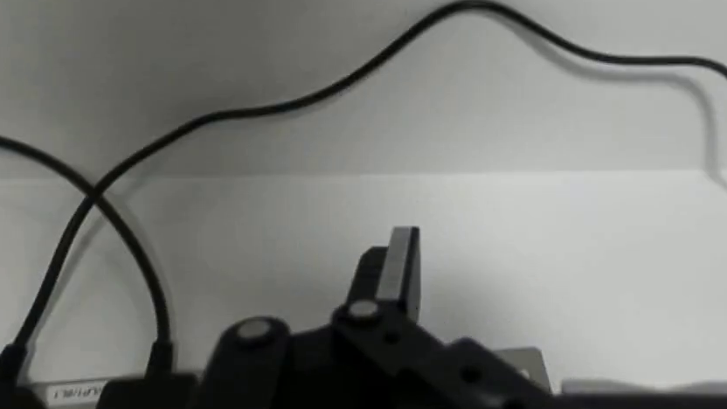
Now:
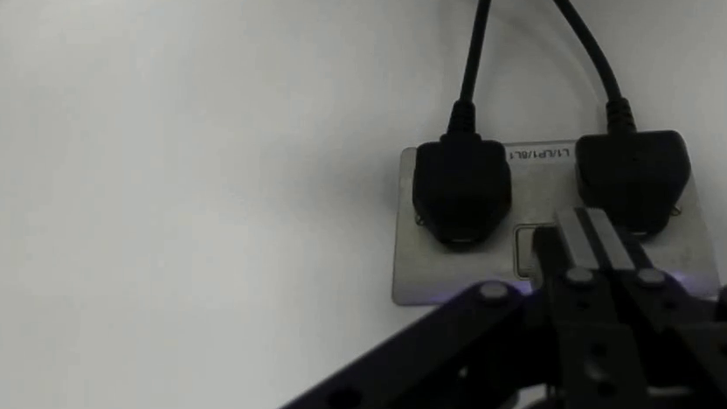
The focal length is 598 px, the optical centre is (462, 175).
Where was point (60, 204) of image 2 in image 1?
out of view
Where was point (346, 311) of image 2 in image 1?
out of view
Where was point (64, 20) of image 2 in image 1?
out of view
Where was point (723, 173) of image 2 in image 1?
hidden
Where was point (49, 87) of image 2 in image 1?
out of view
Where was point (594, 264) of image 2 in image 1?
on the gripper
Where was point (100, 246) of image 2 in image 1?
out of view
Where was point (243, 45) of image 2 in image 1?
out of view
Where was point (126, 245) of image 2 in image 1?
out of view
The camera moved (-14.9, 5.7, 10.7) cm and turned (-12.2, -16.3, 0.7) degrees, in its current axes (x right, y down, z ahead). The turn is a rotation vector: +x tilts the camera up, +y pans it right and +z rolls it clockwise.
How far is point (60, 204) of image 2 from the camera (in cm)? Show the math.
In image 1: out of view, so can't triangulate
Depth by eye ≈ 31.9 cm
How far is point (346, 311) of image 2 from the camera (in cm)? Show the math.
In image 1: out of view, so can't triangulate
Depth by eye ≈ 27.4 cm
